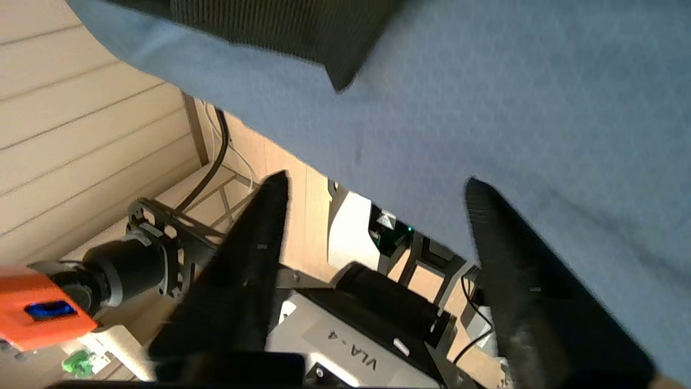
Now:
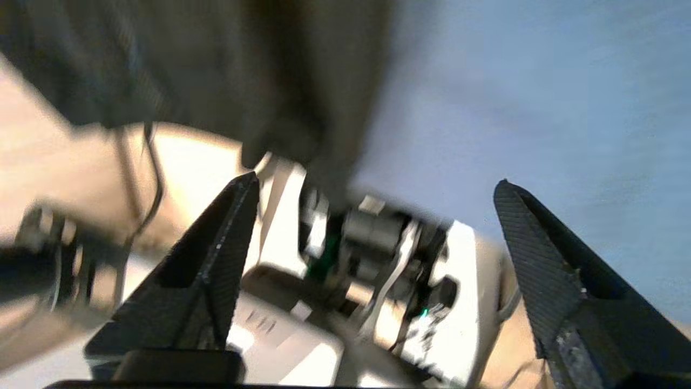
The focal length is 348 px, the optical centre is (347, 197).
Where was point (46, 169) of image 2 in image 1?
[122, 119]
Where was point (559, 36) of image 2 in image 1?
out of view
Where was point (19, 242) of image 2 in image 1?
[129, 242]
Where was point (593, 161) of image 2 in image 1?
out of view
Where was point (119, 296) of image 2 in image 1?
hidden
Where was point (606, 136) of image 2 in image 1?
out of view
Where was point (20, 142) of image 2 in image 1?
[99, 94]
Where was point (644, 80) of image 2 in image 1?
out of view
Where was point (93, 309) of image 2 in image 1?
hidden
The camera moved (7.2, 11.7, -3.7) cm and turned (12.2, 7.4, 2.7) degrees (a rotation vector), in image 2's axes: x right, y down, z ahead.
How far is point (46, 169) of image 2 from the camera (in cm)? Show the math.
Same point in image 1: (122, 119)
Lens distortion: small
With the camera's turn undone = (122, 119) rotated by (-12.2, -7.4, -2.7) degrees = (56, 203)
Disparity in y = 203 - 169 = 34 px
Pixels from centre = 203 - 197 = 6 px
Depth = (focal length * move down - pixels from centre * move ahead) / disparity = (348 * 11.7 - 6 * (-3.7)) / 34 = (4071.6 - (-22.2)) / 34 = 4093.8 / 34 = 120.4 cm
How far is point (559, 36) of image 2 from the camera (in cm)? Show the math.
Same point in image 1: out of view, so can't triangulate
Depth by eye: about 15.4 cm
